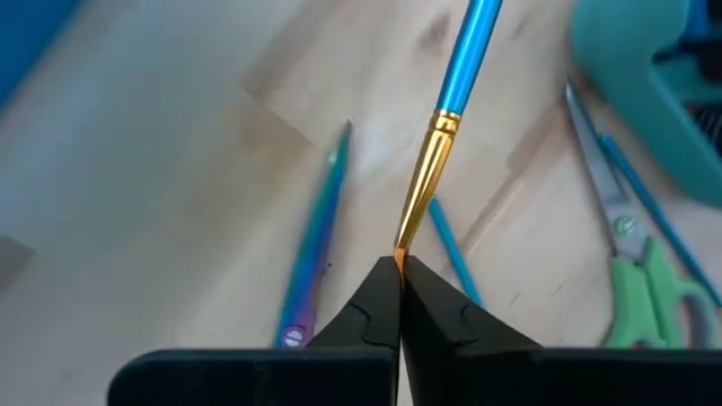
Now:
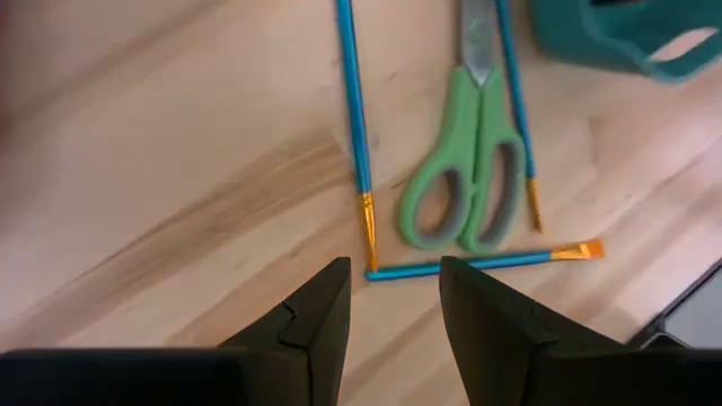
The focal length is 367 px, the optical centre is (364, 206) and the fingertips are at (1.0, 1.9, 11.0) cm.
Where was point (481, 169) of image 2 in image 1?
[666, 327]
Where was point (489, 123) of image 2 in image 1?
[661, 289]
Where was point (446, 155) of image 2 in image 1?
[629, 331]
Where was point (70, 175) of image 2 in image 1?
out of view
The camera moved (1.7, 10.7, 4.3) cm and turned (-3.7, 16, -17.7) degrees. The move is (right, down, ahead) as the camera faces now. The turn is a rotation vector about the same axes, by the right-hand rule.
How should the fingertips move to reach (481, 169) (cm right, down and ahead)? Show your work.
Same point in image 1: (666, 327)
Lens distortion: small
Corrected for the turn = (666, 327) rotated by (3.7, -16, 17.7) degrees = (483, 343)
Parallax in y = 343 - 169 = 174 px
Pixels from centre = 343 - 206 = 137 px
Depth = (focal length * move down - pixels from centre * move ahead) / parallax = (367 * 10.7 - 137 * 4.3) / 174 = (3926.9 - 589.1) / 174 = 3337.8 / 174 = 19.2 cm
Right of the camera = (x - centre x) * depth / focal length = (481 - 364) * 19.2 / 367 = 6.1 cm
Down from the camera = (y - centre y) * depth / focal length = (169 - 206) * 19.2 / 367 = -1.9 cm
From the fingertips = (right, down, depth) - fingertips = (6.1, -1.9, 19.2) - (1.0, 1.9, 11.0) = (5.1, -3.8, 8.2) cm
Would closing now pinch that exact spot? no
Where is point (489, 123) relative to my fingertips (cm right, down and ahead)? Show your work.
Same point in image 1: (661, 289)
Lens distortion: small
Corrected for the turn = (661, 289) rotated by (3.7, -16, 17.7) degrees = (490, 312)
Parallax in y = 312 - 123 = 189 px
Pixels from centre = 312 - 206 = 106 px
Depth = (focal length * move down - pixels from centre * move ahead) / parallax = (367 * 10.7 - 106 * 4.3) / 189 = (3926.9 - 455.8) / 189 = 3471.1 / 189 = 18.4 cm
Right of the camera = (x - centre x) * depth / focal length = (489 - 364) * 18.4 / 367 = 6.3 cm
Down from the camera = (y - centre y) * depth / focal length = (123 - 206) * 18.4 / 367 = -4.2 cm
From the fingertips = (right, down, depth) - fingertips = (6.3, -4.2, 18.4) - (1.0, 1.9, 11.0) = (5.3, -6.1, 7.4) cm
Would closing now pinch that exact spot? no
